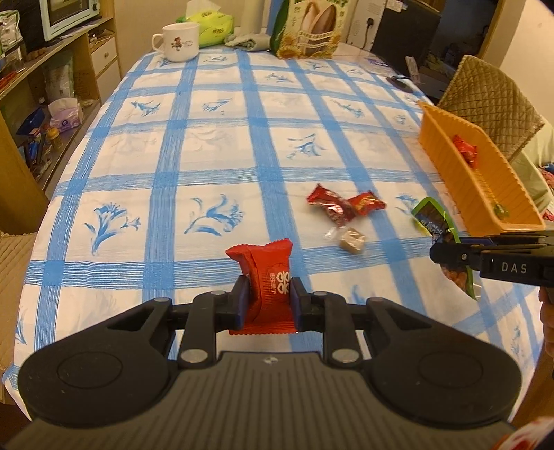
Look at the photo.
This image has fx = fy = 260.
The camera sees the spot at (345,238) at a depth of 24.4 centimetres.
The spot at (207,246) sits 23.1 centimetres from the camera.
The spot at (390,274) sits 23.8 centimetres from the camera.
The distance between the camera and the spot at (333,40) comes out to 55.4 centimetres.
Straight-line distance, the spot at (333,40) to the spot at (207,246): 63.8 centimetres.
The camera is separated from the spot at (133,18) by 86.6 centimetres.
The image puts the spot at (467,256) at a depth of 15.7 centimetres.
